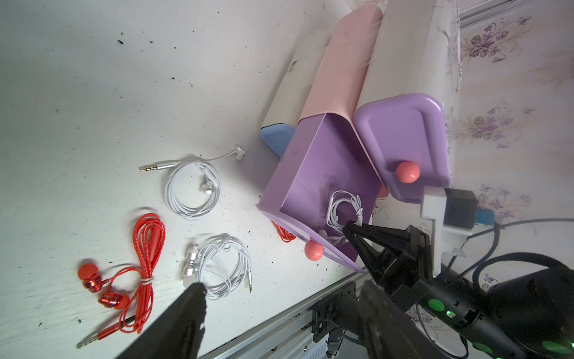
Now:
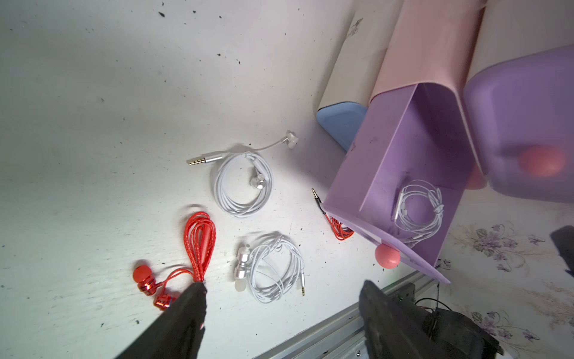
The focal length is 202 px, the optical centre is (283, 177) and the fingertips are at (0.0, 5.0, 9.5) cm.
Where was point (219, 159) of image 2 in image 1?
[171, 167]
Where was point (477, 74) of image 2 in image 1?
[359, 109]
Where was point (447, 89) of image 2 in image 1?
[347, 118]
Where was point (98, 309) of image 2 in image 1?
[37, 308]
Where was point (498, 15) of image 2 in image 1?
[375, 70]
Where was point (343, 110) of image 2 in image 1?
[279, 129]
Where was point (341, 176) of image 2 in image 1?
[272, 181]
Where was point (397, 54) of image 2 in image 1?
[316, 91]
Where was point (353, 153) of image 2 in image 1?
[281, 163]
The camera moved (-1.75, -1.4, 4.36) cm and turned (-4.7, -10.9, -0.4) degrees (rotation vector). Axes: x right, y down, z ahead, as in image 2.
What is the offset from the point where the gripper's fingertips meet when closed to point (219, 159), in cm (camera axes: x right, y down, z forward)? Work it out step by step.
Match in image 1: (171, 167)
Lens distortion: small
Without the rotation = (171, 167) rotated by (4.7, 10.9, 0.4) degrees = (216, 151)
Disparity in y = 151 - 159 = -8 px, too small to triangulate
Depth ≈ 19.5 cm
Right of the camera = (x - centre x) * depth / focal length = (219 - 283) * 19.5 / 202 = -6.2 cm
Down from the camera = (y - centre y) * depth / focal length = (159 - 177) * 19.5 / 202 = -1.7 cm
Offset = (right, down, depth) - fingertips = (-6.2, -1.7, 19.5) - (0.0, 5.0, 9.5) = (-6.2, -6.7, 10.0) cm
Between the fingers? no
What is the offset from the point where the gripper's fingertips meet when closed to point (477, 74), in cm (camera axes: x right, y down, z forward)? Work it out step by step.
Match in image 1: (359, 109)
Lens distortion: small
Without the rotation = (359, 109) rotated by (4.7, 10.9, 0.4) degrees = (411, 83)
Disparity in x = 411 - 477 = -66 px
Pixels from centre = 411 - 283 = 128 px
Depth = (focal length * move right - pixels from centre * move ahead) / disparity = (202 * (-1.75) - 128 * 4.36) / (-66) = (-353.5 - 558.08) / (-66) = -911.58 / (-66) = 13.8 cm
Right of the camera ≈ 13.4 cm
Down from the camera ≈ -6.6 cm
Offset = (right, down, depth) - fingertips = (13.4, -6.6, 13.8) - (0.0, 5.0, 9.5) = (13.4, -11.6, 4.3) cm
Between the fingers? no
